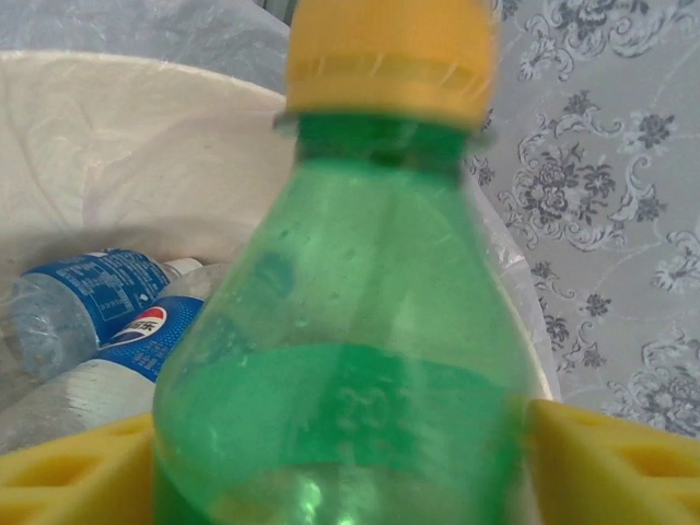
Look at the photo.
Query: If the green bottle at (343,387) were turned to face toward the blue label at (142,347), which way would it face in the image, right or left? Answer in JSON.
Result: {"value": "left"}
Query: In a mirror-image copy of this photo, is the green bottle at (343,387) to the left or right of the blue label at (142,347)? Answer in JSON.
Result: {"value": "left"}
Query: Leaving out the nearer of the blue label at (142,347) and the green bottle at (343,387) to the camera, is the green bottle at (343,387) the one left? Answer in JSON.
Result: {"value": "no"}
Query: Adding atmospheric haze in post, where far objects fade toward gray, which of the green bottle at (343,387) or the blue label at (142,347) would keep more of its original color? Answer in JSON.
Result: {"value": "the green bottle"}
